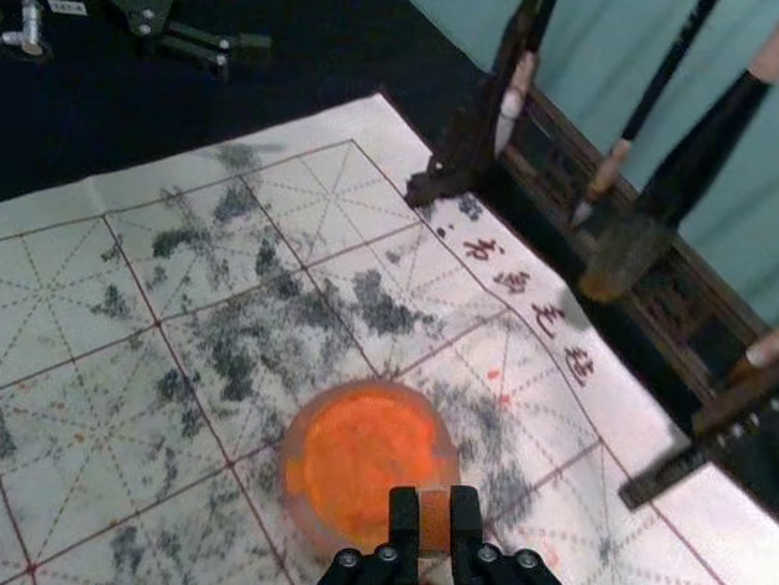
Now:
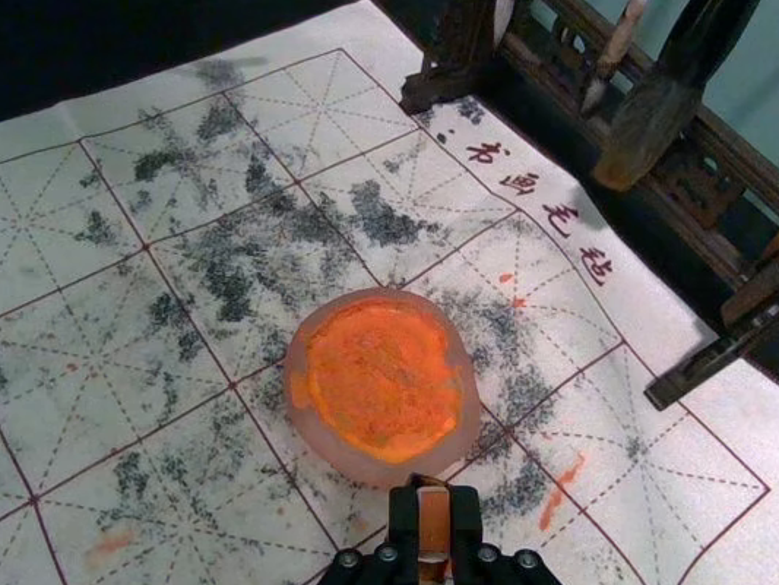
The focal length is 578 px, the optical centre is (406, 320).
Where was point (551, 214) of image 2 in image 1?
[539, 313]
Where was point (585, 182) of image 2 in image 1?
[572, 286]
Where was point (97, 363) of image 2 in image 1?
[103, 435]
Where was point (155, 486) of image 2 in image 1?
[149, 561]
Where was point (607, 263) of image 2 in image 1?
[589, 364]
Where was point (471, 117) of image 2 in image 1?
[469, 214]
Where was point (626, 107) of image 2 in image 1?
[610, 233]
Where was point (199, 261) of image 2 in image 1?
[207, 339]
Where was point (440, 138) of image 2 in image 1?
[440, 232]
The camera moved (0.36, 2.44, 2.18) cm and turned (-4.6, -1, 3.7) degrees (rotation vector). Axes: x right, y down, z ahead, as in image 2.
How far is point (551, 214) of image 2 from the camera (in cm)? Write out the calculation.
Same point in image 1: (539, 313)
Lens distortion: small
Without the rotation = (539, 313) rotated by (4.6, 1, -3.7) degrees = (548, 257)
Disparity in y = 257 - 214 = 43 px
Pixels from centre = 257 - 320 = -63 px
Depth = (focal length * move down - pixels from centre * move ahead) / disparity = (578 * 2.44 - (-63) * 2.18) / 43 = (1410.32 - (-137.34)) / 43 = 1547.66 / 43 = 36.0 cm
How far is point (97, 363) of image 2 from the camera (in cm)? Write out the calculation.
Same point in image 1: (103, 435)
Lens distortion: small
Without the rotation = (103, 435) rotated by (4.6, 1, -3.7) degrees = (126, 405)
Disparity in y = 405 - 363 = 42 px
Pixels from centre = 405 - 320 = 85 px
Depth = (focal length * move down - pixels from centre * move ahead) / disparity = (578 * 2.44 - 85 * 2.18) / 42 = (1410.32 - 185.3) / 42 = 1225.02 / 42 = 29.2 cm
